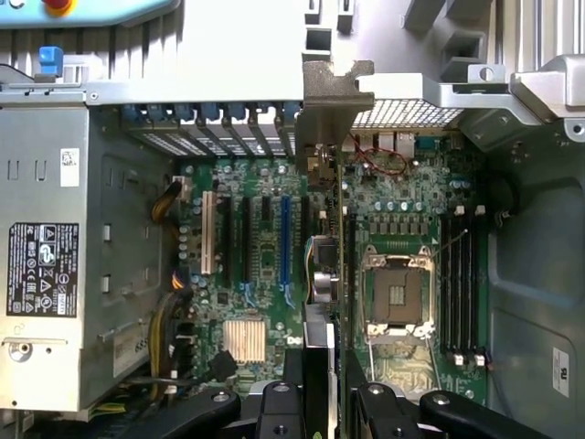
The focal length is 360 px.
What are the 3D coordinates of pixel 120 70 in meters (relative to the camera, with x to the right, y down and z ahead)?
(-0.201, -0.179, 0.417)

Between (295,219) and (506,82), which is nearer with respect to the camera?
(506,82)

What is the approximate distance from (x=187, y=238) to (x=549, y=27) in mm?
455

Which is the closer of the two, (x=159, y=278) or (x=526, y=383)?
(x=526, y=383)

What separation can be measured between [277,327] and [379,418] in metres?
0.30

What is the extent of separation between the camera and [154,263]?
0.35 metres

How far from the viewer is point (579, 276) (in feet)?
0.75

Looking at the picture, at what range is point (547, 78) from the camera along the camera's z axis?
224 millimetres

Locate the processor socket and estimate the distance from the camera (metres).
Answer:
(399, 293), 0.369 metres

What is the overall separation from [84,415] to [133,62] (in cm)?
36.9

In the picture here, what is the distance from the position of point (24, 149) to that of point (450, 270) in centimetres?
38.0

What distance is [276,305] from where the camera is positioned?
379 mm

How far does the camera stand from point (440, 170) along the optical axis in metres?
0.37

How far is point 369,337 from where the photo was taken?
364 millimetres

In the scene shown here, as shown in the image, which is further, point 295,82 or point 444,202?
point 444,202

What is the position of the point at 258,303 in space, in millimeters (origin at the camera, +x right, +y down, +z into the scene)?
(-35, 84, 380)

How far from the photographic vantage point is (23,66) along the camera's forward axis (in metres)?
0.42

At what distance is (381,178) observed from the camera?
0.38 metres
